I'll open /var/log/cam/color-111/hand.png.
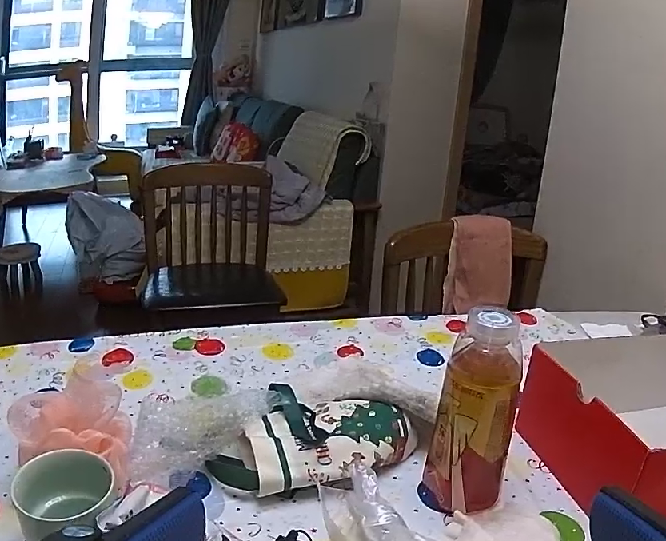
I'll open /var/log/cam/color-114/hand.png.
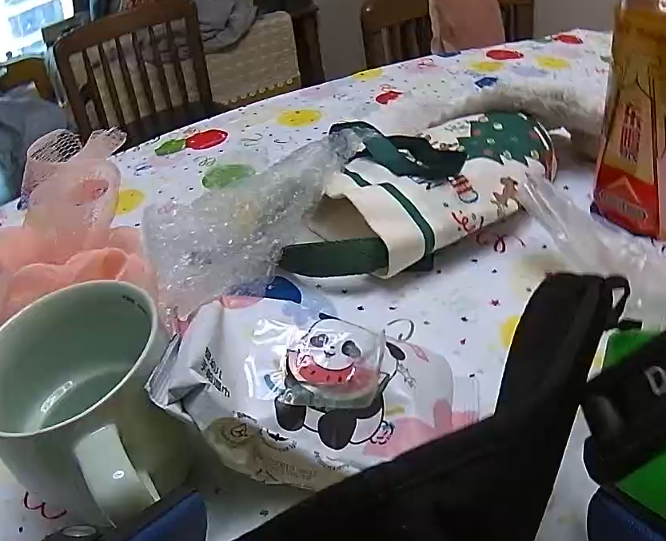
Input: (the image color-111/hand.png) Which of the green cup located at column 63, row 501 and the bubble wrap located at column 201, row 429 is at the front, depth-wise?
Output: the green cup
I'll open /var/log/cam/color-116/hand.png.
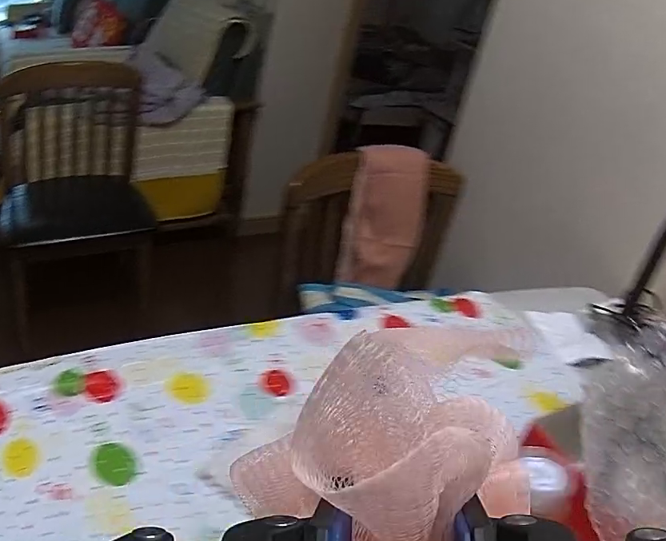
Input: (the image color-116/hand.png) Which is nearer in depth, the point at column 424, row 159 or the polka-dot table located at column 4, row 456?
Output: the polka-dot table located at column 4, row 456
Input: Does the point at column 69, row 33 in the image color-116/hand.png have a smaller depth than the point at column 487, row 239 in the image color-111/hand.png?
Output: no
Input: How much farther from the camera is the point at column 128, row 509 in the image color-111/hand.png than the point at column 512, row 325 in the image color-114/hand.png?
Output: 104 millimetres
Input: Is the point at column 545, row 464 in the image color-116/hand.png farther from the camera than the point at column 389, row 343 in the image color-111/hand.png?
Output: no
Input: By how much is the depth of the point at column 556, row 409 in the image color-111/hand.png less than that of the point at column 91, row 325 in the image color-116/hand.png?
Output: 1078 millimetres
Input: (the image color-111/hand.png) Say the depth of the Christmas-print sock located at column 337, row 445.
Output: 516 millimetres
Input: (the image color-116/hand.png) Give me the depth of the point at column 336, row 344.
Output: 684 millimetres
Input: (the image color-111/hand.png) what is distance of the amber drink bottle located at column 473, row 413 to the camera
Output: 451 millimetres
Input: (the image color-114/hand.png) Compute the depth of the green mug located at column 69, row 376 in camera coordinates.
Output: 244 millimetres
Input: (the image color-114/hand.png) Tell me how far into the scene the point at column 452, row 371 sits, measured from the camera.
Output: 264 millimetres
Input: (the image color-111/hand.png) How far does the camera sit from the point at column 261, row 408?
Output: 564 millimetres
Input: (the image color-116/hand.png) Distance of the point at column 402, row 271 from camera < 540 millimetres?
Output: no
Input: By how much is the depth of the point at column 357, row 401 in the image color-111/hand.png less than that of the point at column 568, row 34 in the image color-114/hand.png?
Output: 157 millimetres
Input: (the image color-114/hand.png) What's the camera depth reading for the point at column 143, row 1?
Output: 2712 millimetres
